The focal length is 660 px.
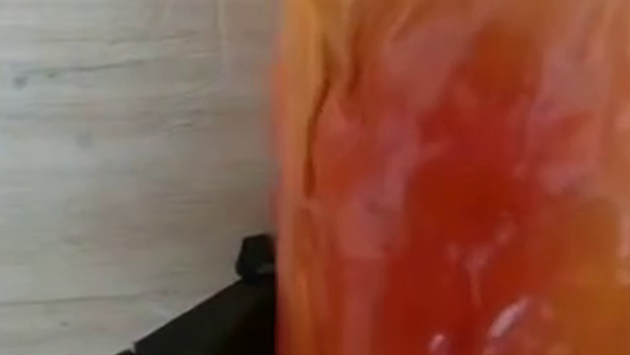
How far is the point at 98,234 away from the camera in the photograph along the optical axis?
0.11 metres

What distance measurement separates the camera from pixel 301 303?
0.07m

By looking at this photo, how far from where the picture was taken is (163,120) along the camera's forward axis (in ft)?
0.34

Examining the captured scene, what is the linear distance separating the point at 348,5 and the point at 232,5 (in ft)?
0.14

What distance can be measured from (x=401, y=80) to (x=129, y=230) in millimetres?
61

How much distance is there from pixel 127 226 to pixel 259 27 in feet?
0.12

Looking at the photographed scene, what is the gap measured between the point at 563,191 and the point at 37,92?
7.6 centimetres

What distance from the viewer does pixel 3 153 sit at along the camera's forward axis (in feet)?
0.34

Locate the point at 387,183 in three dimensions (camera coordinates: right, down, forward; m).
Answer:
(0.007, 0.001, 0.063)

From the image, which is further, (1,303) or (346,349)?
(1,303)

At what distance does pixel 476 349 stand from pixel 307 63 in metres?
0.03

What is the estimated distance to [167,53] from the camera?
10.1 centimetres

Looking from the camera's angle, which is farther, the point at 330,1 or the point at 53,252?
the point at 53,252

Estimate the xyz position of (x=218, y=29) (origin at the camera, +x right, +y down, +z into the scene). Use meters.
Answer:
(-0.014, -0.022, 0.100)

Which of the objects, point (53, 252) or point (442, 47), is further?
point (53, 252)

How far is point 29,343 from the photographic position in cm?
11.0

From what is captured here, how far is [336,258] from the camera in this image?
65 mm

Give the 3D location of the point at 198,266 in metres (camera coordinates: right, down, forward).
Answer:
(-0.018, 0.014, 0.109)

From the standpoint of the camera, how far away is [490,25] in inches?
2.34

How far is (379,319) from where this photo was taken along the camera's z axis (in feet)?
0.21

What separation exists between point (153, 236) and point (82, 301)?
15 mm
